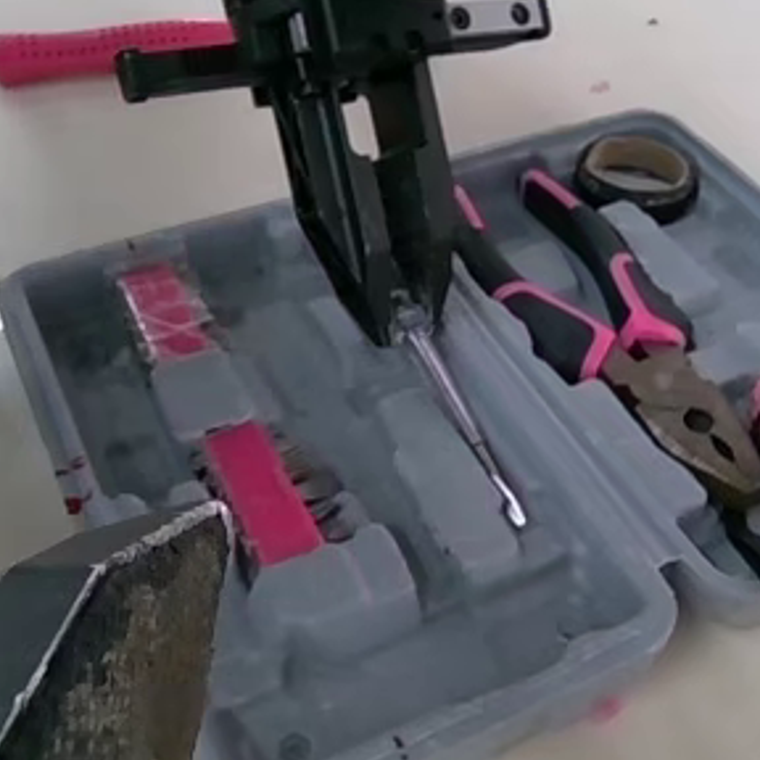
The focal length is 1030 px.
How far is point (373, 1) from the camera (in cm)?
24.6
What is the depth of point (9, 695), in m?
0.061
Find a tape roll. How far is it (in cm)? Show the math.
Pixel: (639, 170)
Edge pixels: (580, 158), (697, 191)
Span in the image = sqrt((697 - 580)^2 + (191 - 158)^2) = 122 px
True span ≈ 4.3 cm
Depth = focal length * true span / span in the image = 1030 * 4.3 / 122 = 36.3 cm
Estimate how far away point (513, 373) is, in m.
0.290
